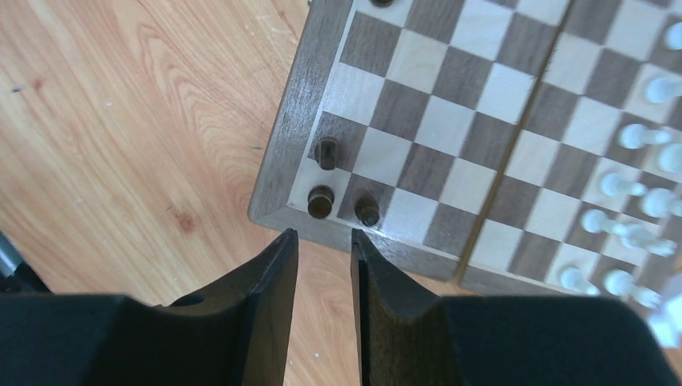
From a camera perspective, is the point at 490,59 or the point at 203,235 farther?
the point at 203,235

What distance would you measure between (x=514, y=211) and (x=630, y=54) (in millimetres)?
118

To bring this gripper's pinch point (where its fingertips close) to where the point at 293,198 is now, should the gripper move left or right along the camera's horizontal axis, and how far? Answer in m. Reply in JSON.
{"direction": "left", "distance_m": 0.022}

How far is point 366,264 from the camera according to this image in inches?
3.96

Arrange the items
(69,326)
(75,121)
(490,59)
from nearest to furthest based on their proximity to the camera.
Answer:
1. (69,326)
2. (490,59)
3. (75,121)

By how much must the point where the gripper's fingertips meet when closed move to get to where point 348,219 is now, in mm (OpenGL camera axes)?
(13, 1, -77)

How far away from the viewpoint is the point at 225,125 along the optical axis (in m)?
0.237

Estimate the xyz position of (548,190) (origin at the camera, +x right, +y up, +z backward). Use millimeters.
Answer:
(138, 0, -226)

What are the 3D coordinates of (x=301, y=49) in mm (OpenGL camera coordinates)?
(-22, 85, -206)

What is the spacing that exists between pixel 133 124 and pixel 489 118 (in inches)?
9.27

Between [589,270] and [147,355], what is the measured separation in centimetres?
28.3

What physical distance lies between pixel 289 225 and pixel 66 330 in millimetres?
195

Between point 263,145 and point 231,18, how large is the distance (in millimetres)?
84

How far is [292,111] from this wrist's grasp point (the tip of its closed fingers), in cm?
9.6

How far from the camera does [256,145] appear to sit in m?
0.240

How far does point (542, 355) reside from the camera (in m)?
0.030

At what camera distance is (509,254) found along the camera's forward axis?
0.234 meters

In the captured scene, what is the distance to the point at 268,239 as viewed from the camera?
25.4 cm

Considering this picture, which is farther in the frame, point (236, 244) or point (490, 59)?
point (236, 244)

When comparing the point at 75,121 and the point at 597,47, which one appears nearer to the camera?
the point at 597,47

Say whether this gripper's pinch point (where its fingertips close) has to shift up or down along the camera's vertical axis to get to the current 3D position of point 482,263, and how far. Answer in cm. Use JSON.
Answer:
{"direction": "down", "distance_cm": 2.9}

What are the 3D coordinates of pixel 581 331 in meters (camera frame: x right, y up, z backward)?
(0.022, -0.013, -0.031)

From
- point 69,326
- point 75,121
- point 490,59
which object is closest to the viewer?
point 69,326

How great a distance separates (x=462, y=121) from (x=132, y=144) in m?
0.221

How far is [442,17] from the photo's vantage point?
204mm

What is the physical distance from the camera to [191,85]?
0.231 meters

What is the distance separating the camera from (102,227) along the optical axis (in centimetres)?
24.7
